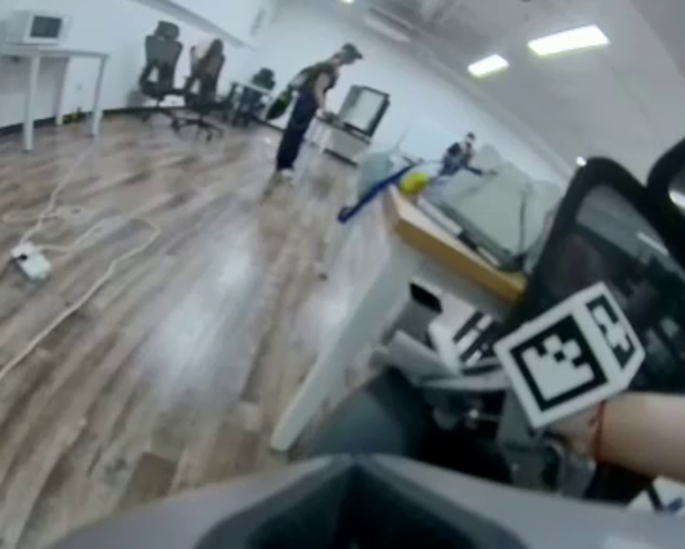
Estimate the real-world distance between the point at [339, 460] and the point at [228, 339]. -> Around 1026 millimeters, point to point.
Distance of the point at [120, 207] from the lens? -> Around 1378 millimeters.
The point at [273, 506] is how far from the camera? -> Looks like 61 millimeters.
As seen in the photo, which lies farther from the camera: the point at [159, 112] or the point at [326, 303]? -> The point at [159, 112], it's more distant.
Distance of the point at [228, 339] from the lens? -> The depth is 1007 millimeters.
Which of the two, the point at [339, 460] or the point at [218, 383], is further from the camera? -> That's the point at [218, 383].
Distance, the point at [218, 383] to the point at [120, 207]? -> Just about 1250 millimeters.
